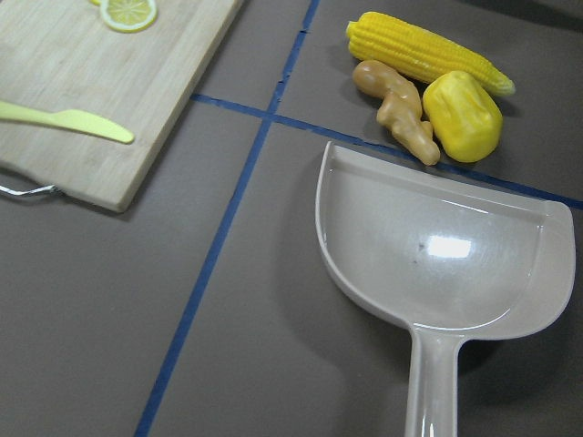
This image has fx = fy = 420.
1. How far off is the spot at pixel (262, 379) from whoever took this picture?
roughly 33.8 centimeters
2. How far off is the spot at pixel (396, 163) from whoever took this picture?
roughly 42.8 centimeters
3. How far off is the spot at pixel (76, 122) from whoever took this picture?
roughly 40.8 centimeters
